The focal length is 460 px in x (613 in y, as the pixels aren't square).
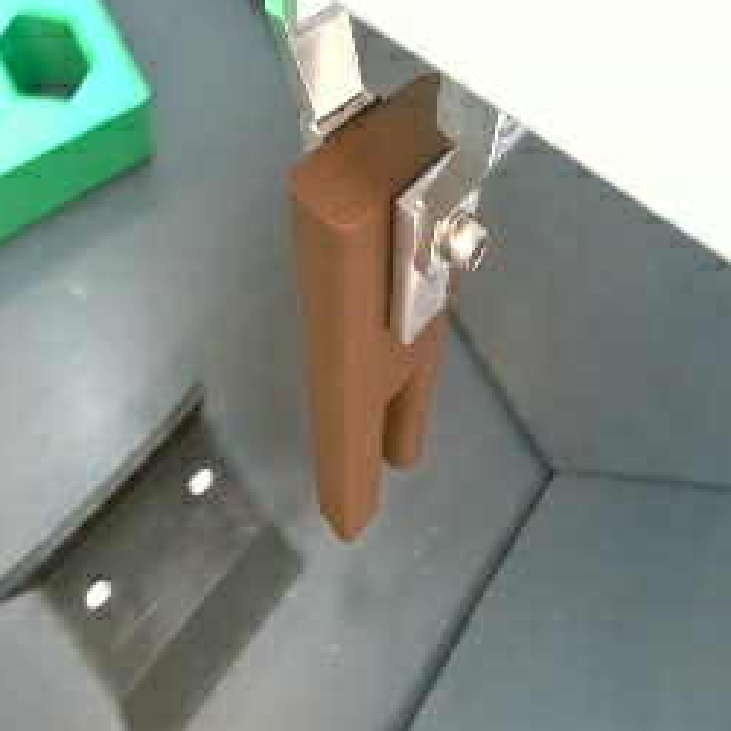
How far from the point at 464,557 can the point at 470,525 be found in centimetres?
2.0

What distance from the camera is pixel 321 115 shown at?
0.134m

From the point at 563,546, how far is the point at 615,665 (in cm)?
7.2

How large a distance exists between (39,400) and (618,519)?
1.408ft

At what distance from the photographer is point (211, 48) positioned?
0.377 meters

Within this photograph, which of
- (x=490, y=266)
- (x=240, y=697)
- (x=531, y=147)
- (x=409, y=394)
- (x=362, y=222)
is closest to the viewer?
(x=362, y=222)

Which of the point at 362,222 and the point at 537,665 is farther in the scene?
the point at 537,665

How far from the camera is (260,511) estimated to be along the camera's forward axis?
0.315 m

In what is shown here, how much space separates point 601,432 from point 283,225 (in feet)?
0.969

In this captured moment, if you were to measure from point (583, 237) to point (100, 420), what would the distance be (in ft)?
1.204

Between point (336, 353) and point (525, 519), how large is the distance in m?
0.309

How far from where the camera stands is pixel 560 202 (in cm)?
35.7

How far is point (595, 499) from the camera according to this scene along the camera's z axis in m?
0.383

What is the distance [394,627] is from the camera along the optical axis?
338 mm

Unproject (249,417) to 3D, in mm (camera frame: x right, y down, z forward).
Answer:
(-85, 29, 330)

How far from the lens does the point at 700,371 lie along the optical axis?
35.1cm

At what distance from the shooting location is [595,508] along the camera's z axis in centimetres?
37.9

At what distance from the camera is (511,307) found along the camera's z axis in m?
0.386

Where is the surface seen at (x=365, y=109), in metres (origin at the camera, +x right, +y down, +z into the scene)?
(0.000, -0.059, 0.138)

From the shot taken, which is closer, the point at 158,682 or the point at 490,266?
the point at 158,682

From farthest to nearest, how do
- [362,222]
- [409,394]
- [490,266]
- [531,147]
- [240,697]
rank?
1. [490,266]
2. [531,147]
3. [240,697]
4. [409,394]
5. [362,222]

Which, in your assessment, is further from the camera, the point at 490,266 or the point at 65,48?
the point at 490,266

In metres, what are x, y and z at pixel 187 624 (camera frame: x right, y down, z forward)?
(-0.112, 0.123, 0.283)
